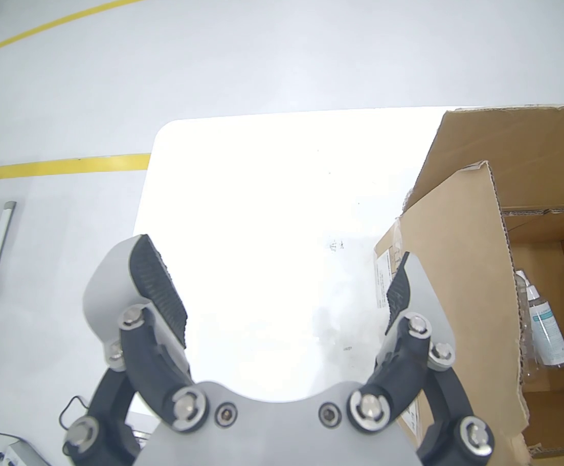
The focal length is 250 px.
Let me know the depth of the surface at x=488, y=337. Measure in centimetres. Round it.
13cm

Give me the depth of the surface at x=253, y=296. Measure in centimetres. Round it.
42cm

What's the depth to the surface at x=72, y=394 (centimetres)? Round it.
102cm

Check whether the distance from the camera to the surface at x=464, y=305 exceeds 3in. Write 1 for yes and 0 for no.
1

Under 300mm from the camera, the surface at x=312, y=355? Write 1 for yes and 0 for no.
0

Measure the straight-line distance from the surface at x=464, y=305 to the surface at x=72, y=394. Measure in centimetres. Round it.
155cm

